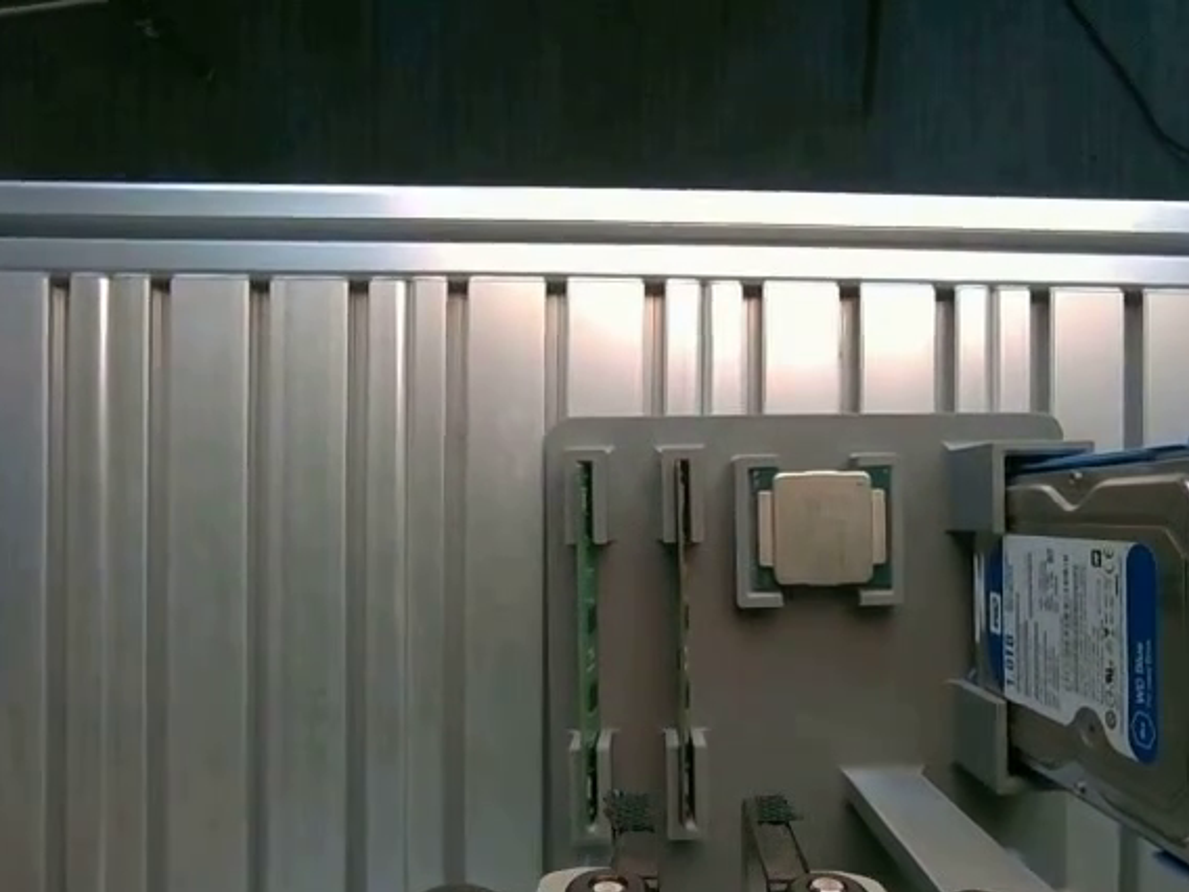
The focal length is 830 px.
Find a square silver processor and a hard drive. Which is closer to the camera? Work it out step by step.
Square silver processor: pixel (825, 539), depth ≈ 31.5 cm
Hard drive: pixel (1160, 685), depth ≈ 21.1 cm
Comparison: 21.1 < 31.5
Closer to the camera: hard drive
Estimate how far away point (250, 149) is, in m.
1.160
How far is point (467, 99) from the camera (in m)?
1.181
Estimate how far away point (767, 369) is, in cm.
33.6
